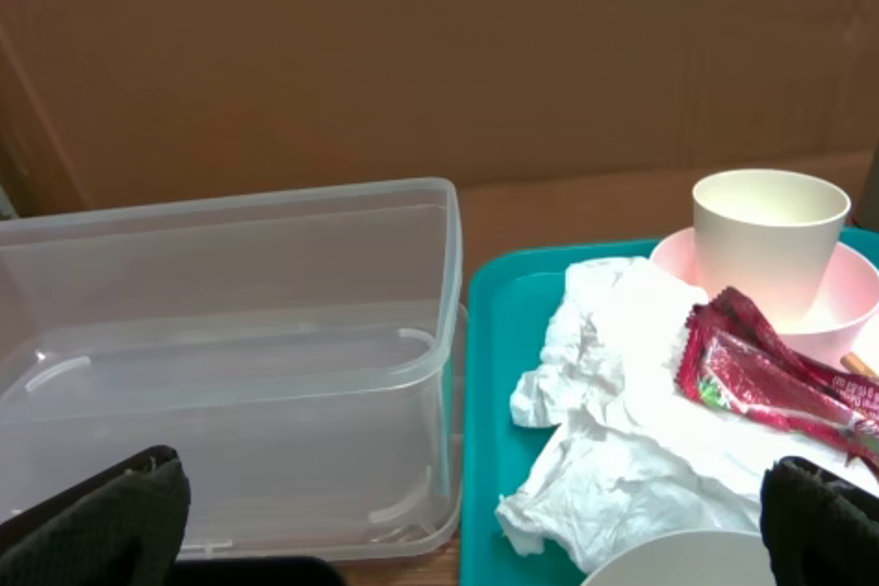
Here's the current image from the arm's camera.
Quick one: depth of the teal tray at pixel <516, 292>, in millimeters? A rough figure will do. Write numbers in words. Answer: four hundred thirty-one millimetres
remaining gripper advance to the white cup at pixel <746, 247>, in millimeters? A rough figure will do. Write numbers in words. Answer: two hundred nine millimetres
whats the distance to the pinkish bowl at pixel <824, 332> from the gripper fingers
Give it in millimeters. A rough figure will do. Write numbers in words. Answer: two hundred fifty-three millimetres
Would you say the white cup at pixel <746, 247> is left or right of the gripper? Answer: right
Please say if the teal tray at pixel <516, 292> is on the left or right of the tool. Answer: right
